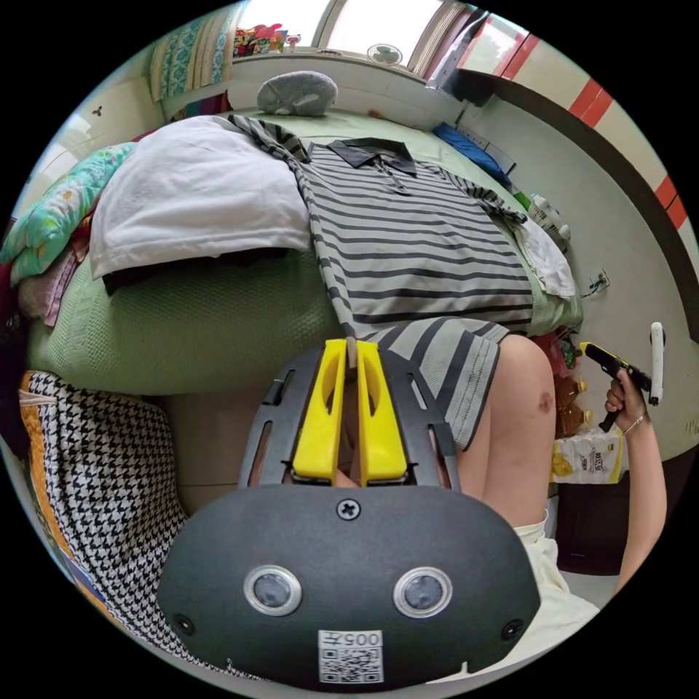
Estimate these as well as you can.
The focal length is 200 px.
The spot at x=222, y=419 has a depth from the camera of 25.4 inches.
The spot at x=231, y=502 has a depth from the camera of 1.7 inches.
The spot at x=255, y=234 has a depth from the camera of 8.3 inches.
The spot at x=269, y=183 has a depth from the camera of 8.3 inches.
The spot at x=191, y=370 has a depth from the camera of 10.4 inches.
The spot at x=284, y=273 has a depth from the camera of 11.2 inches.
